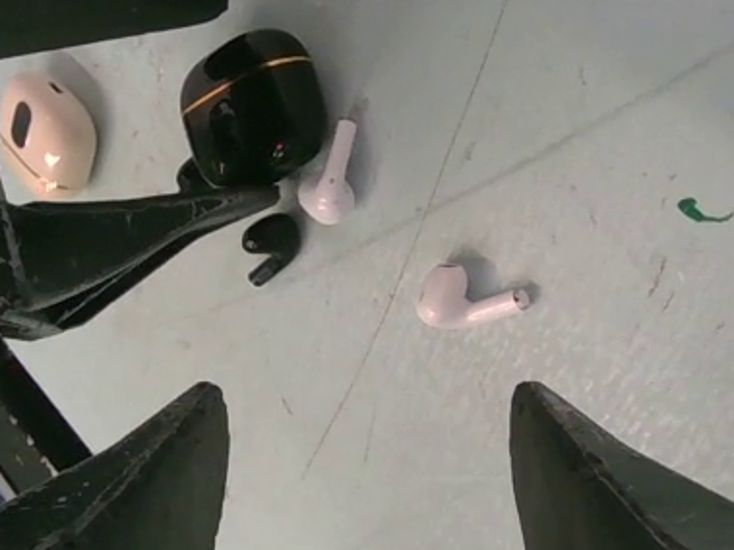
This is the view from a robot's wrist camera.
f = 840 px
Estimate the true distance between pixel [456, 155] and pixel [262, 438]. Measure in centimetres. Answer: Estimated: 13.6 cm.
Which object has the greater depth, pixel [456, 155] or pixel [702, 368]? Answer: The farther one is pixel [456, 155].
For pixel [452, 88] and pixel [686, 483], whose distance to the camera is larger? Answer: Pixel [452, 88] is further.
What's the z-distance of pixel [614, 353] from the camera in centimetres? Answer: Pixel [614, 353] sits about 21.0 cm away.
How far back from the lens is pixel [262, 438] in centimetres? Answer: Depth: 30.8 cm.
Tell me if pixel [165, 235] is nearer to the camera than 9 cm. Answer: No.
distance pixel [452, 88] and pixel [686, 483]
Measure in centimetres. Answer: About 15.4 cm.
